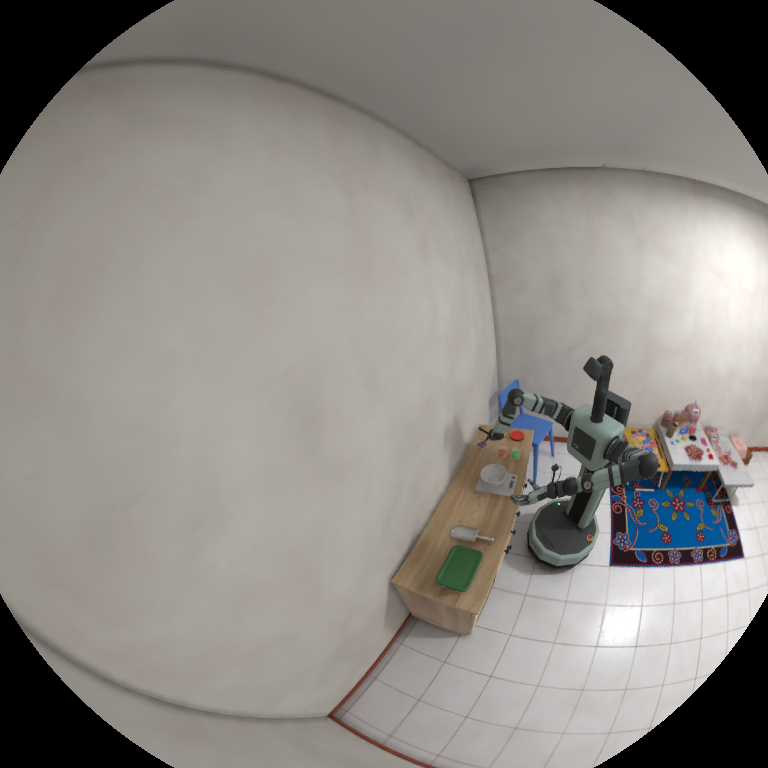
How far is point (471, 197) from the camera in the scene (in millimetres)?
1744

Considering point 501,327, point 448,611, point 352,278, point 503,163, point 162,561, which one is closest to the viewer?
point 162,561

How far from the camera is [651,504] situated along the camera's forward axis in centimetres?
121.7

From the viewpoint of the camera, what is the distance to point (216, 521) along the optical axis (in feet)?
1.31

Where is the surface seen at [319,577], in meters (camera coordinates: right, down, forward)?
(-0.194, 0.581, 0.628)

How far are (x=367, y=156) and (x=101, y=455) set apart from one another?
1.09 m

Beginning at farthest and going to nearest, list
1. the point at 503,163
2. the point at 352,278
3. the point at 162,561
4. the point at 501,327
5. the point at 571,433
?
the point at 501,327
the point at 503,163
the point at 571,433
the point at 352,278
the point at 162,561

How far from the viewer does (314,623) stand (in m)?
0.60

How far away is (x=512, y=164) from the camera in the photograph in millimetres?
1307

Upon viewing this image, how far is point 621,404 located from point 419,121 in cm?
159.8

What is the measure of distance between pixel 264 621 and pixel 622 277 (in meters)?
2.84

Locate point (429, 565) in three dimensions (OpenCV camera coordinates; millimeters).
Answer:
(208, 829, 996)

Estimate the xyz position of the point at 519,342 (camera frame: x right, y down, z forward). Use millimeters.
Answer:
(1235, -378, 2170)

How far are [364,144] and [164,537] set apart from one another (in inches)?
48.63

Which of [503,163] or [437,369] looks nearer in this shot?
[437,369]

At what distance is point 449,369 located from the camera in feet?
4.33

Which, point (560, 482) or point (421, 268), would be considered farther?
point (421, 268)

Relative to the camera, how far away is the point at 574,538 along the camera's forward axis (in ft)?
3.89

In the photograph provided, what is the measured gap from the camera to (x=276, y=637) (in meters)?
0.47

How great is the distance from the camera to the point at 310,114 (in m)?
0.46

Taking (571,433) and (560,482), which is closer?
(560,482)

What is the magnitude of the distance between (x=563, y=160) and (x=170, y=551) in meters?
2.68

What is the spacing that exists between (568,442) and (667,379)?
5.609 ft
